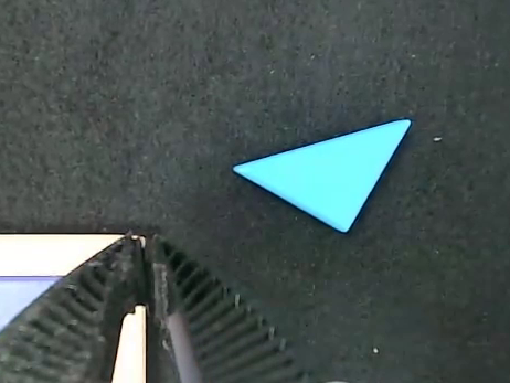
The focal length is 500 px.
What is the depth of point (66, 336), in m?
0.094
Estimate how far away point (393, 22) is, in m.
0.136
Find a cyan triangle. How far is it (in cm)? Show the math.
Pixel: (328, 173)
Edges: (321, 142), (346, 232)
Apparent size = sqrt((346 - 321)**2 + (232 - 142)**2) = 93 px
Actual size ~ 2.6 cm
Depth = focal length * actual size / apparent size = 500 * 2.6 / 93 = 14.0 cm
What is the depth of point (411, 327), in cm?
14.6
